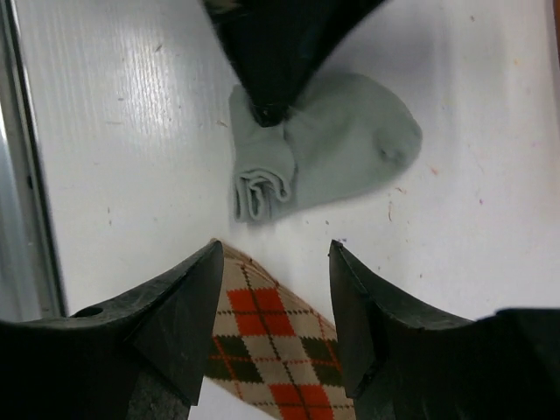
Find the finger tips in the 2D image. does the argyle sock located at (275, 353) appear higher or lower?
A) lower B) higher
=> A
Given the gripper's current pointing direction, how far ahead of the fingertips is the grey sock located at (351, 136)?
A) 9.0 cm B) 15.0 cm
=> A
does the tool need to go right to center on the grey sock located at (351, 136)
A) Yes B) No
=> A
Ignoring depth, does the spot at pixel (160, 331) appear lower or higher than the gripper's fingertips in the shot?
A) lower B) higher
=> A
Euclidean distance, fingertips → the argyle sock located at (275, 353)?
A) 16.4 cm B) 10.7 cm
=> B
